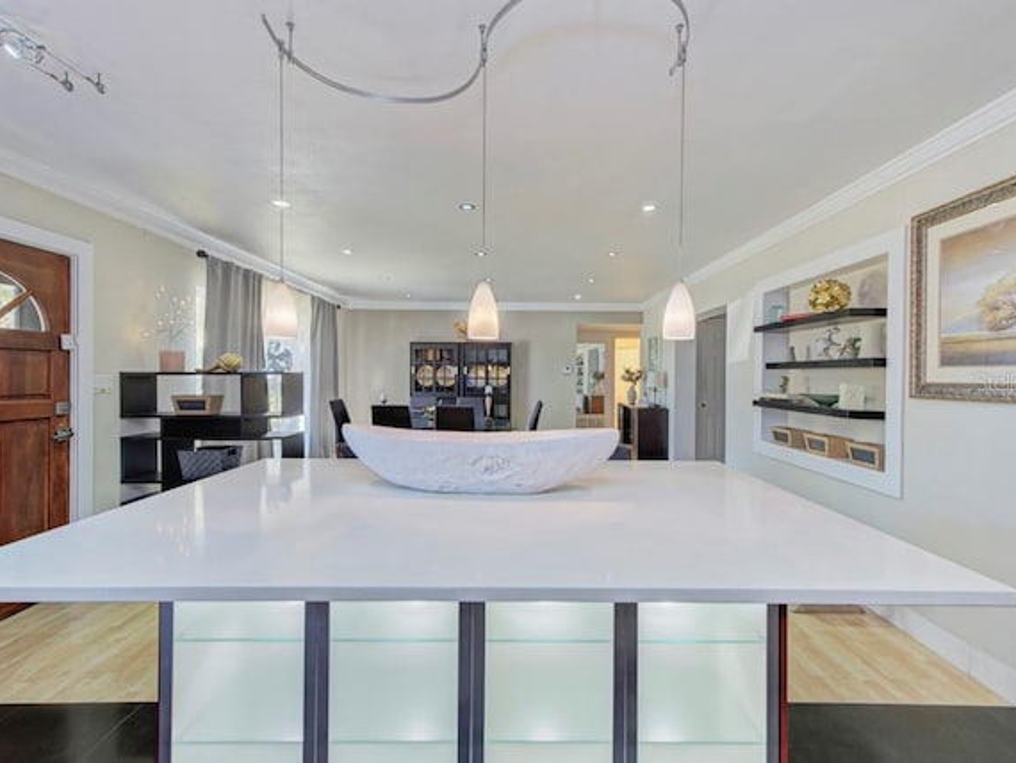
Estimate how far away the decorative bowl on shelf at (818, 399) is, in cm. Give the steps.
Edge pixels: (798, 398), (838, 401)
Physical size ~ 25.2 cm
Size in pixels = sqrt((838 - 798)**2 + (401 - 398)**2) = 40 px
Focal length ~ 510 px
Depth = focal length * physical size / size in pixels = 510 * 25.2 / 40 = 321.3 cm
